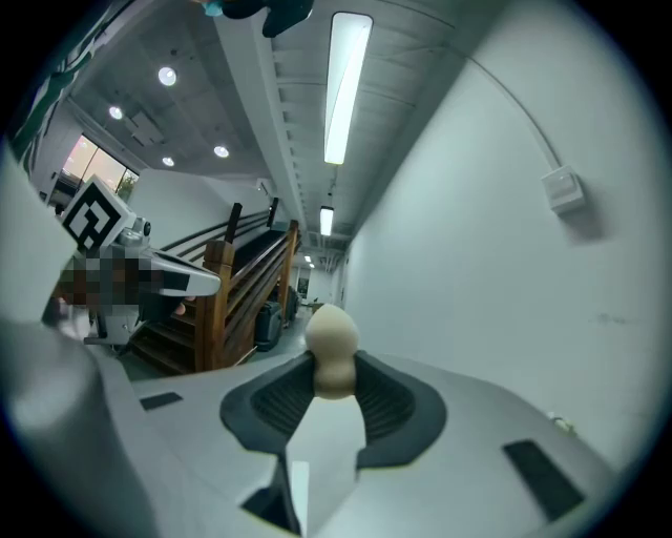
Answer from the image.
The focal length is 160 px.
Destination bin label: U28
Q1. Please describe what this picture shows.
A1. The picture shows a gripper with dark jaws holding a beige, gourd-shaped object in a white-walled interior, with a wooden staircase and another device bearing a black-and-white marker to the left.

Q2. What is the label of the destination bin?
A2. The destination bin is labelled U28.

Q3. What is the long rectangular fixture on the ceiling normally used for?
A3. It is normally used to light the room.

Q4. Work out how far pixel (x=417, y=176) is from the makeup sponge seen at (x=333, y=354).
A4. 115.1 centimeters

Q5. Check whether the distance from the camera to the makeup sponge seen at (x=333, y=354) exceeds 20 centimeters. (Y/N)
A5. N

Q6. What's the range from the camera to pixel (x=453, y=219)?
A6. 55.3 centimeters

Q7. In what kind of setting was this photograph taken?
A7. It was taken indoors, in a white-walled space with a staircase.

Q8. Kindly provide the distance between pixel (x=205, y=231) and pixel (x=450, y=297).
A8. 335.7 centimeters

